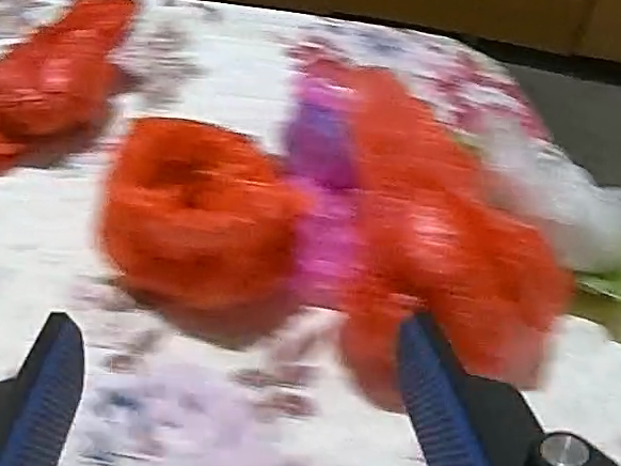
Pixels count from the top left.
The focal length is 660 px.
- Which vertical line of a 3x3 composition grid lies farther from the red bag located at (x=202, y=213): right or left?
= right
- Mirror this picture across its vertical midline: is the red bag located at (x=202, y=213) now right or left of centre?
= right
